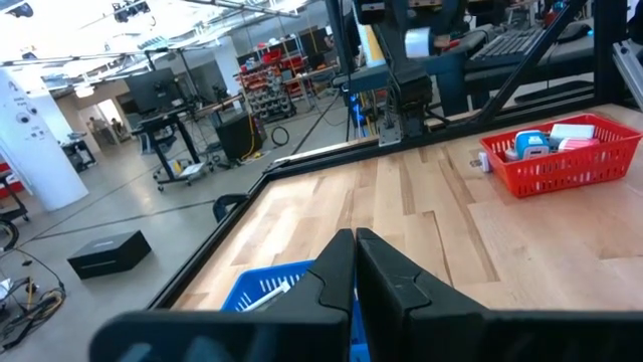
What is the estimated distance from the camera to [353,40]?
114.7cm

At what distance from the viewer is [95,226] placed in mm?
3735

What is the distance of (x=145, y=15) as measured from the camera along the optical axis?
451.0 centimetres

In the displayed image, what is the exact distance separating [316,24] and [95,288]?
440.0 cm

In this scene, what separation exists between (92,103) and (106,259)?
3.518 metres

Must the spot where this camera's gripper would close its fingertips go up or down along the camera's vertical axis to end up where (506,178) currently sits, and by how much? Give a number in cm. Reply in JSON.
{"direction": "up", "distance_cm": 2.6}

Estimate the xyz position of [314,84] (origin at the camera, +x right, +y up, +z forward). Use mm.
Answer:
(-152, 1598, 5256)

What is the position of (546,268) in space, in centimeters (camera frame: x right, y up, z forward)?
(21.2, -8.1, 30.9)

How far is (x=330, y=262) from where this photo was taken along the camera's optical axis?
7.8 centimetres

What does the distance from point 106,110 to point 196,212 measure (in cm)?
309.6

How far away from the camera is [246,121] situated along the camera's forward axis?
4382mm

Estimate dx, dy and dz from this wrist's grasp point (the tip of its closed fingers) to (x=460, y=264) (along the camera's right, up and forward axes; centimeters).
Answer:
(13.6, -6.8, 23.9)

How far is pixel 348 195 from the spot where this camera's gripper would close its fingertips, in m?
0.485

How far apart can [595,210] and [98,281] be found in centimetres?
305.4

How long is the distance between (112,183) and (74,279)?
2737 millimetres

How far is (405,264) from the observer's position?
0.252ft

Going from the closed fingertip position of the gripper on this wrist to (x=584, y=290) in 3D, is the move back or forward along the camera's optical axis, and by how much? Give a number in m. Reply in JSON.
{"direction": "forward", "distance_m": 0.167}

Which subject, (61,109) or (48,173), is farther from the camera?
(61,109)

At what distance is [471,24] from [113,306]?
2.544 metres

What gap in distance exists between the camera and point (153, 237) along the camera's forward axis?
2.954 metres

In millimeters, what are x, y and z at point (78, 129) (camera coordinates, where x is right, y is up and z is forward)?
(-3740, 834, 4905)

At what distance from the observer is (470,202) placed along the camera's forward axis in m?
0.451

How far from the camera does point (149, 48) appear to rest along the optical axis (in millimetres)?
4623

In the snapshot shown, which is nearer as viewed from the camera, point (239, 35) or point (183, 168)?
point (183, 168)

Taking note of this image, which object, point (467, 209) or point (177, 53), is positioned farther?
point (177, 53)

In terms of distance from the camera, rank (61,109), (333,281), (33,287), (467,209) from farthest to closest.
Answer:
1. (61,109)
2. (33,287)
3. (467,209)
4. (333,281)

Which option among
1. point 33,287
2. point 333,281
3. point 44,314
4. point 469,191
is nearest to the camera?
point 333,281
